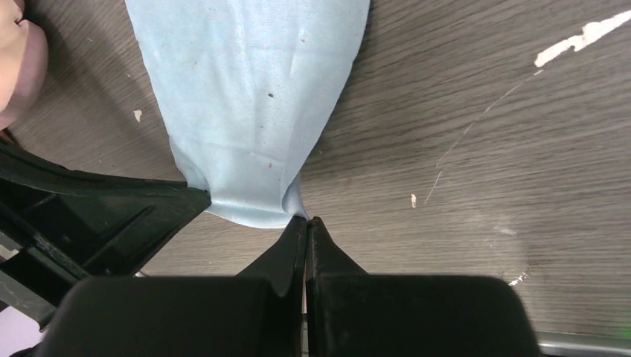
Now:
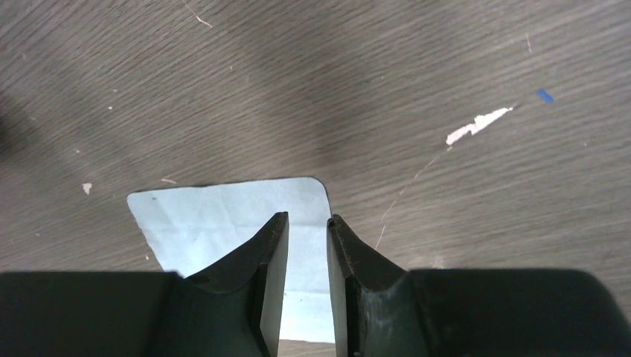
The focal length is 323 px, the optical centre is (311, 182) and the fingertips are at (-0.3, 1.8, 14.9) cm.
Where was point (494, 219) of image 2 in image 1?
[589, 172]
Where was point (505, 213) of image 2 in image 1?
[607, 165]
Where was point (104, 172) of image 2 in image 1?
[152, 98]
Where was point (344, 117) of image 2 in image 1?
[402, 30]
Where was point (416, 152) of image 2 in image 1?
[491, 78]
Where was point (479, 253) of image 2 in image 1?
[561, 217]
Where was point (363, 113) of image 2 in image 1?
[427, 24]
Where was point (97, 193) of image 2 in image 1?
[146, 120]
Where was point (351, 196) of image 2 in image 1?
[404, 133]
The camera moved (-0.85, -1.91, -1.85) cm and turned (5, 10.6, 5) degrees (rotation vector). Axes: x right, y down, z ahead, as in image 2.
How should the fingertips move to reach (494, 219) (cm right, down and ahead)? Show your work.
In image 1: (589, 172)
Lens distortion: small
With the camera's turn undone = (589, 172) rotated by (-5, -10.6, -5) degrees = (498, 181)
Disparity in y = 181 - 219 = -38 px
Pixels from centre = 181 - 182 = -1 px
Depth = (focal length * move down - pixels from centre * move ahead) / disparity = (323 * (-1.91) - (-1) * (-1.85)) / (-38) = (-616.93 - 1.85) / (-38) = -618.78 / (-38) = 16.3 cm
Right of the camera = (x - centre x) * depth / focal length = (494 - 311) * 16.3 / 323 = 9.2 cm
Down from the camera = (y - centre y) * depth / focal length = (219 - 182) * 16.3 / 323 = 1.9 cm
From the fingertips = (right, down, depth) - fingertips = (9.2, 1.9, 16.3) - (-0.3, 1.8, 14.9) = (9.5, 0.1, 1.4) cm
Between the fingers? no
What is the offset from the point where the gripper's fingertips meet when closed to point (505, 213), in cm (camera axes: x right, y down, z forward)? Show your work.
In image 1: (607, 165)
Lens distortion: small
With the camera's turn undone = (607, 165) rotated by (-5, -10.6, -5) degrees = (510, 174)
Disparity in y = 174 - 213 = -39 px
Pixels from centre = 174 - 182 = -8 px
Depth = (focal length * move down - pixels from centre * move ahead) / disparity = (323 * (-1.91) - (-8) * (-1.85)) / (-39) = (-616.93 - 14.8) / (-39) = -631.73 / (-39) = 16.2 cm
Right of the camera = (x - centre x) * depth / focal length = (505 - 311) * 16.2 / 323 = 9.7 cm
Down from the camera = (y - centre y) * depth / focal length = (213 - 182) * 16.2 / 323 = 1.6 cm
From the fingertips = (right, down, depth) - fingertips = (9.7, 1.6, 16.2) - (-0.3, 1.8, 14.9) = (10.0, -0.2, 1.3) cm
Between the fingers? no
